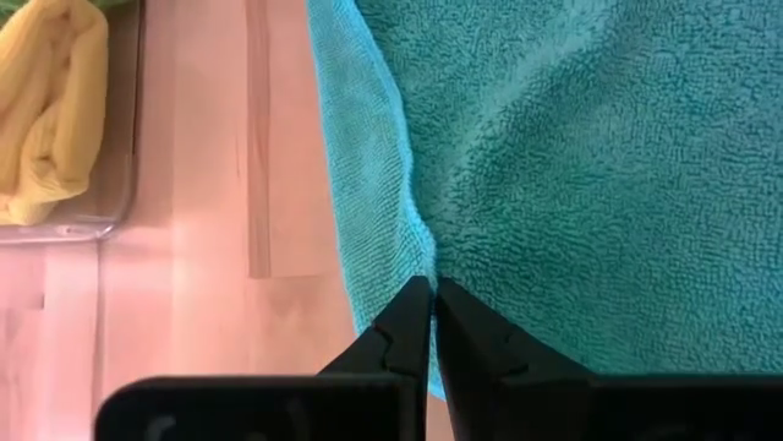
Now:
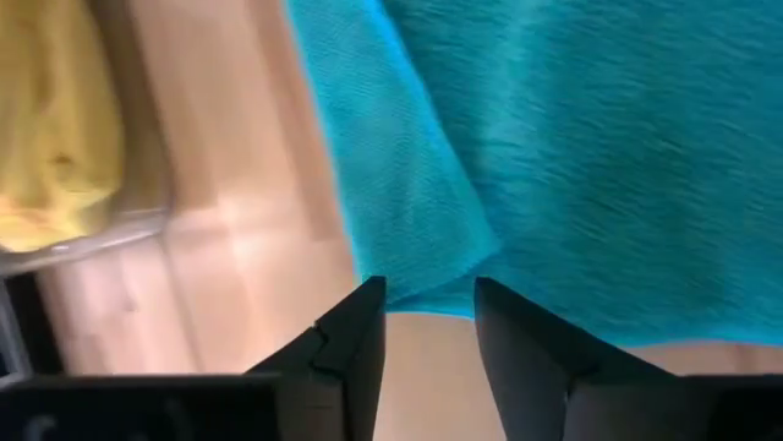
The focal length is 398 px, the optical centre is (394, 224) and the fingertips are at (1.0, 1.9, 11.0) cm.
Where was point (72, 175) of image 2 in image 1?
[46, 173]
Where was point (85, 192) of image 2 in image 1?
[51, 190]
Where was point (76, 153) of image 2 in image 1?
[56, 154]
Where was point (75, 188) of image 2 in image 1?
[45, 184]
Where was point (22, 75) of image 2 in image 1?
[37, 81]
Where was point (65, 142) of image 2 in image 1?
[51, 143]
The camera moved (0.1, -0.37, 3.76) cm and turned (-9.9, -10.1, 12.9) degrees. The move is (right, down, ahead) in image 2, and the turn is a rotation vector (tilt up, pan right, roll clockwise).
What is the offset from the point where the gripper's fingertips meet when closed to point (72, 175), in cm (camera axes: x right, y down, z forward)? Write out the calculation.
Match in image 1: (46, 173)
Lens distortion: small
Without the rotation = (46, 173) rotated by (9.9, 10.1, -12.9) degrees = (139, 177)
Parallax in x = 139 - 72 = 67 px
Pixels from centre = 139 - 394 = -255 px
Depth = (focal length * move right - pixels from centre * move ahead) / parallax = (398 * 0.1 - (-255) * 3.76) / 67 = (39.8 - (-958.8)) / 67 = 998.6 / 67 = 14.9 cm
Right of the camera: about -12.3 cm
Down from the camera: about -1.8 cm
From the fingertips = (right, down, depth) - fingertips = (-12.3, -1.8, 14.9) - (1.0, 1.9, 11.0) = (-13.3, -3.7, 3.9) cm
Between the fingers? no
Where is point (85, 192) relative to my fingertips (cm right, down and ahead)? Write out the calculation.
Match in image 1: (51, 190)
Lens distortion: small
Without the rotation = (51, 190) rotated by (9.9, 10.1, -12.9) degrees = (148, 191)
Parallax in x = 148 - 85 = 63 px
Pixels from centre = 148 - 394 = -246 px
Depth = (focal length * move right - pixels from centre * move ahead) / parallax = (398 * 0.1 - (-246) * 3.76) / 63 = (39.8 - (-924.96)) / 63 = 964.76 / 63 = 15.3 cm
Right of the camera: about -12.1 cm
Down from the camera: about -1.2 cm
From the fingertips = (right, down, depth) - fingertips = (-12.1, -1.2, 15.3) - (1.0, 1.9, 11.0) = (-13.1, -3.1, 4.3) cm
Between the fingers? no
